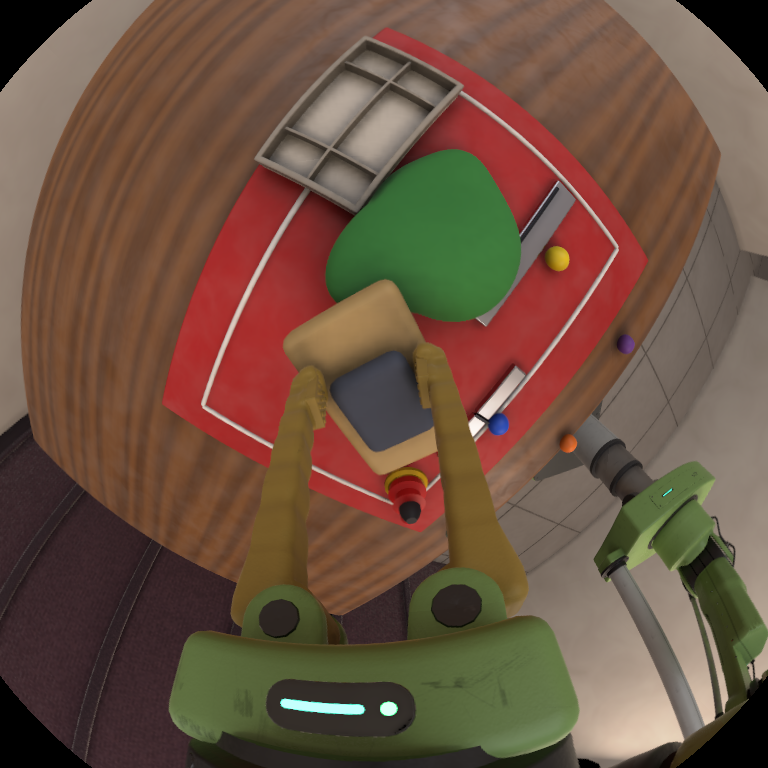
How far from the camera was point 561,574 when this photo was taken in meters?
1.73

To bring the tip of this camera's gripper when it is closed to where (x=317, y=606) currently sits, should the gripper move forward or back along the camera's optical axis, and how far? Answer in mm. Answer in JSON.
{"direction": "back", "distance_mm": 128}

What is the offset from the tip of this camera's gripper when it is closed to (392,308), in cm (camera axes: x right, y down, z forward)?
(1.4, -3.7, -1.3)

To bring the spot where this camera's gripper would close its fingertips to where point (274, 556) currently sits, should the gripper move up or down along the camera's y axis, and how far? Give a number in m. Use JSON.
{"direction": "down", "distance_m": 0.048}

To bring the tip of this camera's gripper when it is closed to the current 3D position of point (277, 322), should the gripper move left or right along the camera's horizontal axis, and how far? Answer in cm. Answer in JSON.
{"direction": "left", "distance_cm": 9.6}

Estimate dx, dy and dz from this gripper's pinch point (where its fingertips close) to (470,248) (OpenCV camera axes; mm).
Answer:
(67, -87, 4)

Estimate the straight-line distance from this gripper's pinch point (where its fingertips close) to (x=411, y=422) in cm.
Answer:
3.9

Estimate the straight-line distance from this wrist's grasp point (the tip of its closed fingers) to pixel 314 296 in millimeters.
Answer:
129

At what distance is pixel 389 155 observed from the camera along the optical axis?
0.20 meters

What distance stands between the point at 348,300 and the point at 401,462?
123 millimetres

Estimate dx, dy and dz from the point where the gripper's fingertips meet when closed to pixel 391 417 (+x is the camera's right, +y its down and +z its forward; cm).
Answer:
(1.3, 2.6, 0.1)

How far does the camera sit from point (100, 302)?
0.787 feet

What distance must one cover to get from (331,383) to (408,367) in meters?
0.05

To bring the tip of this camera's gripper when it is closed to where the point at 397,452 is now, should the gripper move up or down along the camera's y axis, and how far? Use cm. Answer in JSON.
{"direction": "down", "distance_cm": 5.5}

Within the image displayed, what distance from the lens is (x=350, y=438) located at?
0.20 meters

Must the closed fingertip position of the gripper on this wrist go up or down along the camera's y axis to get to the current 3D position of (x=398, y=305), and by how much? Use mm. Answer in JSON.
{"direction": "up", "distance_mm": 39}

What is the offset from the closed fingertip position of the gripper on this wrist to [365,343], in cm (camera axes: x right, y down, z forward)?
(-0.2, -1.8, -0.4)

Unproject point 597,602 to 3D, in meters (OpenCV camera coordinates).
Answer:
(1.587, 1.624, 1.301)

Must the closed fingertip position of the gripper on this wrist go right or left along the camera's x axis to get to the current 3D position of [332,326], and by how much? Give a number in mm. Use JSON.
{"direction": "left", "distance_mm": 21}

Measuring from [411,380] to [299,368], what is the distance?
2.71 inches
